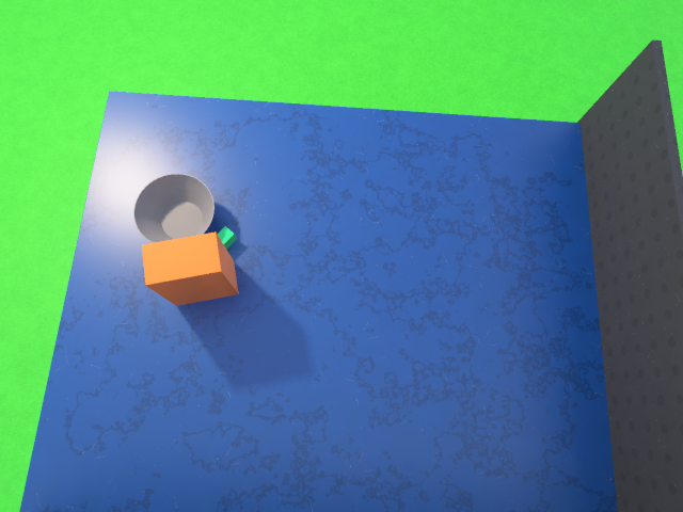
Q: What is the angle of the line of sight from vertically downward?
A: ~17 deg
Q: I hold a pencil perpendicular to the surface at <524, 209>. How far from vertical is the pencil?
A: ~0 deg
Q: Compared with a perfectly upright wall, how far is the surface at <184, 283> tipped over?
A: ~1 deg
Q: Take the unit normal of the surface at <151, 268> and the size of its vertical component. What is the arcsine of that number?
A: ~90 deg
